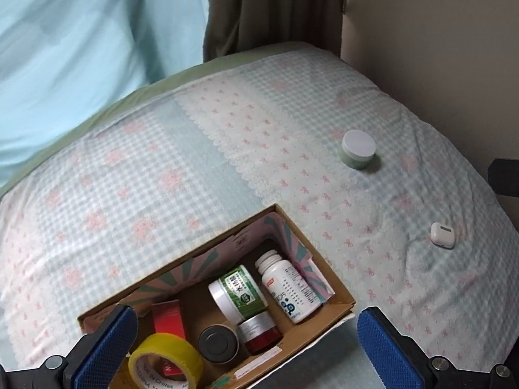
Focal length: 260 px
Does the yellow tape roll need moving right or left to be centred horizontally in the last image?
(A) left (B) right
(B)
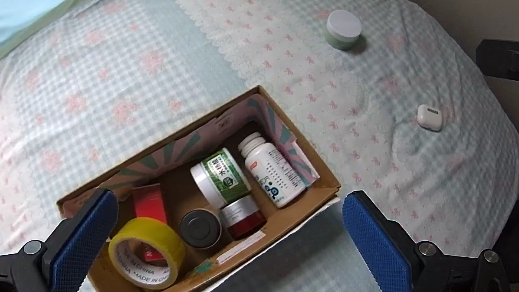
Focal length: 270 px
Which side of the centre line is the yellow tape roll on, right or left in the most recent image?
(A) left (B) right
(A)
